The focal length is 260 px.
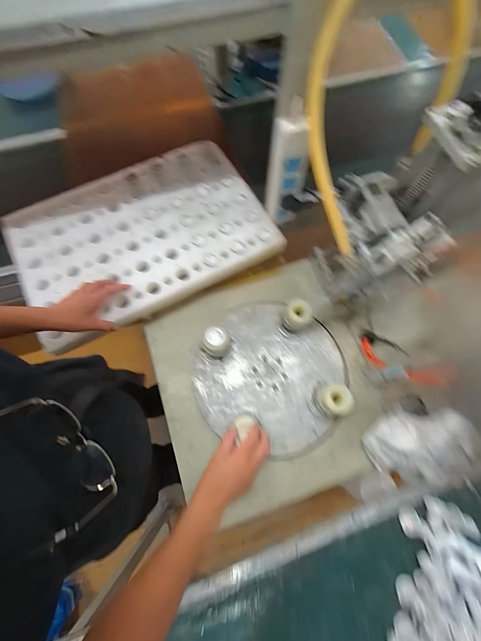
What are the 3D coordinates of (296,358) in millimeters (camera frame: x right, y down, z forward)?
(133, 91, 624)

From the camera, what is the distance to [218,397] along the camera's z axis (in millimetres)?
586

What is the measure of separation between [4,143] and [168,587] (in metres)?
1.178

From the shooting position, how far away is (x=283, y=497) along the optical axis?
1.713 ft

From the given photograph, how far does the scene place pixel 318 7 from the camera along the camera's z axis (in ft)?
1.113

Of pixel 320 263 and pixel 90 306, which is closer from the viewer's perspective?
pixel 90 306

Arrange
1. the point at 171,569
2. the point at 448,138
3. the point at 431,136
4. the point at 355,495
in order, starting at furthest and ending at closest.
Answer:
the point at 355,495 → the point at 431,136 → the point at 448,138 → the point at 171,569

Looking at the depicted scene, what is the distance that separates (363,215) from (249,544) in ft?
2.098

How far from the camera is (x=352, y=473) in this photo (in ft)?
1.732

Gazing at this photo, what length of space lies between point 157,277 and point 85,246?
0.193m

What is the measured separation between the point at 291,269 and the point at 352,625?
67.5cm

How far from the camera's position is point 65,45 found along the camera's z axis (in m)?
0.315

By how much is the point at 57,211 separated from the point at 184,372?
19.53 inches

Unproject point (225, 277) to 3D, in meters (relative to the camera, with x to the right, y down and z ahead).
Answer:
(-0.035, -0.101, 0.627)

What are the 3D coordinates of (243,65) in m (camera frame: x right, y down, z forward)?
(0.011, -0.902, 0.931)

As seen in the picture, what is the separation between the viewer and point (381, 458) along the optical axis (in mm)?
516

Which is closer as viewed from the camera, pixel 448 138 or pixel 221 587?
pixel 448 138

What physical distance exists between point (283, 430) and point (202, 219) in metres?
0.514

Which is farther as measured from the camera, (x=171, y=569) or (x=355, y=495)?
(x=355, y=495)

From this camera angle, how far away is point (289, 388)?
591 millimetres

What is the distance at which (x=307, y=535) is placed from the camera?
18.11 inches

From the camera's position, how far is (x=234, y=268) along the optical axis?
605 mm

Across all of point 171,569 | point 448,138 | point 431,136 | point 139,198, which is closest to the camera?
point 171,569
